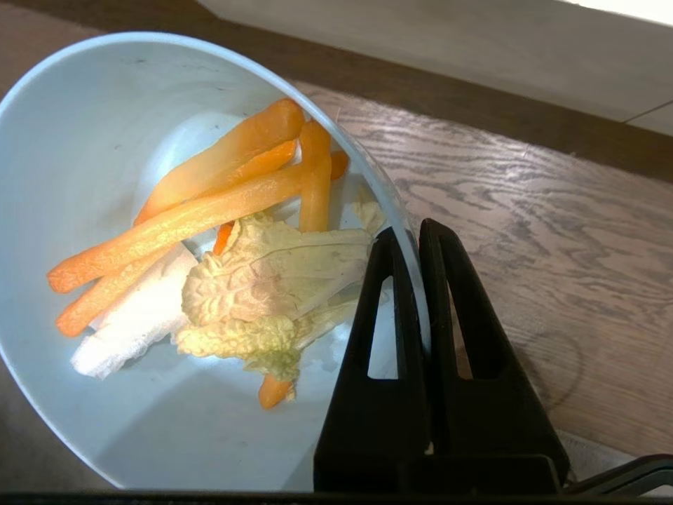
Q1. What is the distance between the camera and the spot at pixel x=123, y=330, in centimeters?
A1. Roughly 13.8cm.

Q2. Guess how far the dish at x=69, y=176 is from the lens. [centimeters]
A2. Roughly 13.2cm.

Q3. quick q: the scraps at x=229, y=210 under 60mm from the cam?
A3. No.

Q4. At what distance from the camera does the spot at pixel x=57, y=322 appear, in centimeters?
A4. Roughly 13.5cm.

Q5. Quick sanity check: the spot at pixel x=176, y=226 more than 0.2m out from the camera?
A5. No.

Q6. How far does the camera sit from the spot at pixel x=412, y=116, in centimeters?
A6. Roughly 72.2cm.

